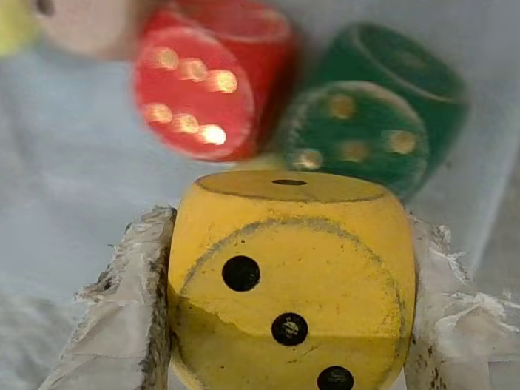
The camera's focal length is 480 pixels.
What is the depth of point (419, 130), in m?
0.147
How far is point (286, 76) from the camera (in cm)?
17.9
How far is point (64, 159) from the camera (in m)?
0.289
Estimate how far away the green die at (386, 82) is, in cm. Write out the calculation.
Actual size ≈ 5.0 cm
Opposite edges: (332, 43), (456, 134)
Apparent size = √((456 − 332)² + (134 − 43)²) = 154 px
Depth = focal length × actual size / apparent size = 480 × 5.0 / 154 = 15.6 cm
